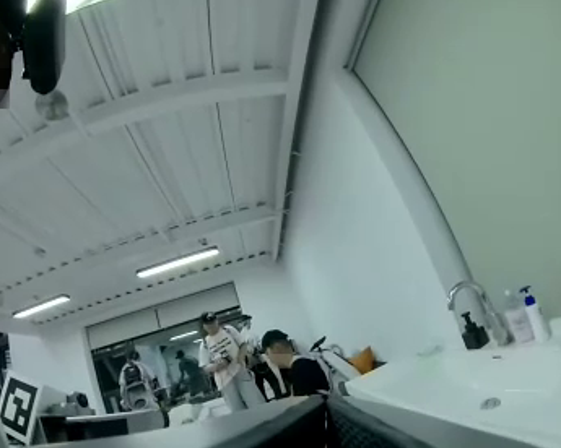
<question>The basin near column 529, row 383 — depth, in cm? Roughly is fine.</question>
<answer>I'd say 32 cm.</answer>
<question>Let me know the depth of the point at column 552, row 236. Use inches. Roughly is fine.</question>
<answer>Depth: 21 in.</answer>
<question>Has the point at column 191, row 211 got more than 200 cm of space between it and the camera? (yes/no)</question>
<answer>Yes</answer>
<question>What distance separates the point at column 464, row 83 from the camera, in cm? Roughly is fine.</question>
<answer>I'd estimate 79 cm.</answer>
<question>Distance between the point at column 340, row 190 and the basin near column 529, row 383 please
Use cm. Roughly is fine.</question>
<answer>Just about 156 cm.</answer>
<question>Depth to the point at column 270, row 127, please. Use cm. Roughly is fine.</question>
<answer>Looks like 235 cm.</answer>
